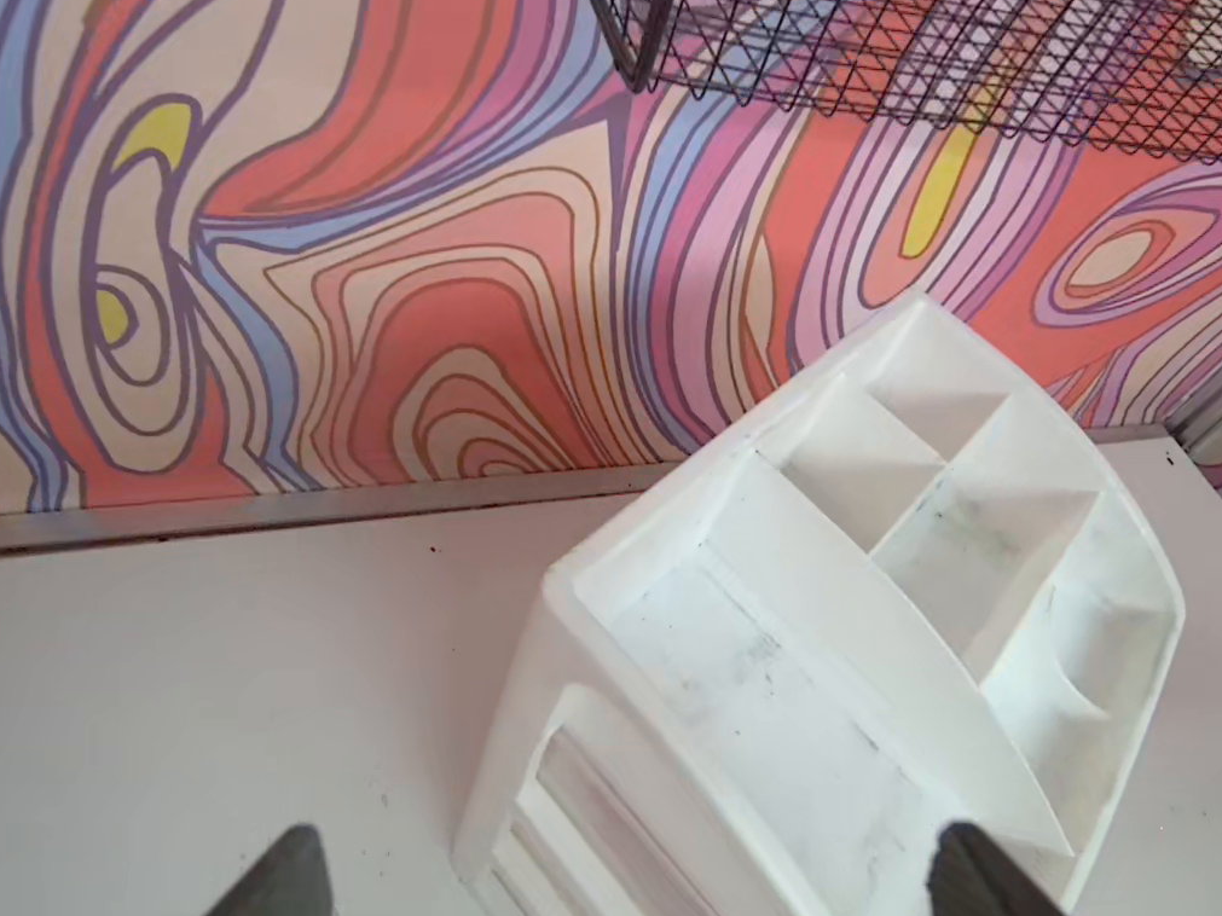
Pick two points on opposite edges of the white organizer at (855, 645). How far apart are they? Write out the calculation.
Physical span ≈ 19.8 cm
Edge pixels: (533, 611), (1091, 858)
Span in the image = √((1091 − 533)² + (858 − 611)²) = 610 px
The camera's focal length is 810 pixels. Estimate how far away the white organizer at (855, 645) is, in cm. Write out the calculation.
Distance from the camera = focal length × physical span ÷ span in the image = 810 × 19.8 ÷ 610 = 26.3 cm
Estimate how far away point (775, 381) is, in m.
0.617
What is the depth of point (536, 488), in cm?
59.0
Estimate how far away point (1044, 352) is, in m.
0.697
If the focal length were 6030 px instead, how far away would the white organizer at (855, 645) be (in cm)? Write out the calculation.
Distance from the camera = focal length × physical span ÷ span in the image = 6030 × 19.8 ÷ 610 = 195.7 cm
